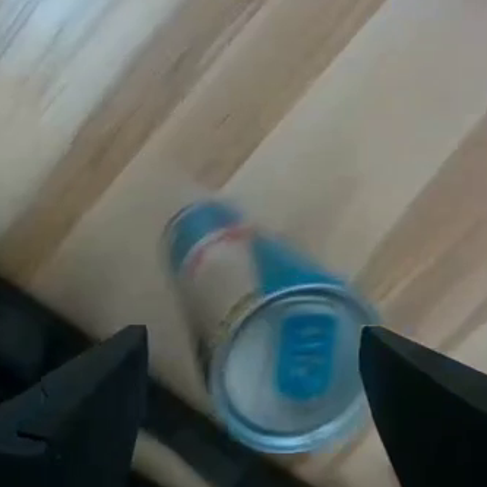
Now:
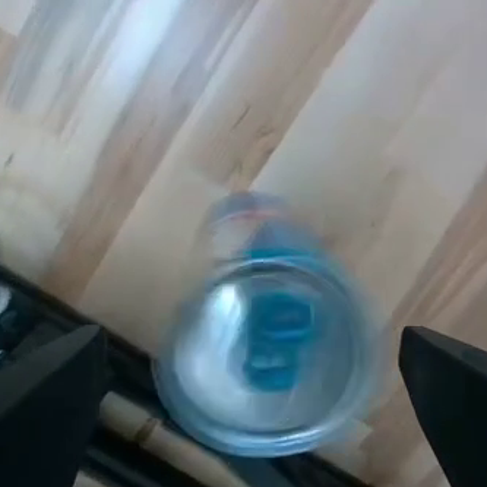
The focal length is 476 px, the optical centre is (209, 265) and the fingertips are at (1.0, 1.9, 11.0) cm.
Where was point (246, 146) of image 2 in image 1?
[224, 148]
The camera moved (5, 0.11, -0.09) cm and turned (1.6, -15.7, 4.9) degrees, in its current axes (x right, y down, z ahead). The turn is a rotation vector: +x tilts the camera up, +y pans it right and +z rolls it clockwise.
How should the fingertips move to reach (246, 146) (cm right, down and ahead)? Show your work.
Match in image 1: (224, 148)
Lens distortion: small
With the camera's turn undone = (224, 148) rotated by (-1.6, 15.7, -4.9) degrees = (348, 151)
Disparity in x = 348 - 246 = 102 px
Pixels from centre = 348 - 209 = 139 px
Depth = (focal length * move right - pixels from centre * move ahead) / disparity = (476 * 5 - 139 * (-0.09)) / 102 = (2380 - (-12.51)) / 102 = 2392.51 / 102 = 23.5 cm
Right of the camera = (x - centre x) * depth / focal length = (246 - 209) * 23.5 / 476 = 1.8 cm
Down from the camera = (y - centre y) * depth / focal length = (146 - 265) * 23.5 / 476 = -5.9 cm
From the fingertips = (right, down, depth) - fingertips = (1.8, -5.9, 23.5) - (1.0, 1.9, 11.0) = (0.8, -7.8, 12.5) cm
Would the fingertips close on that exact spot? no
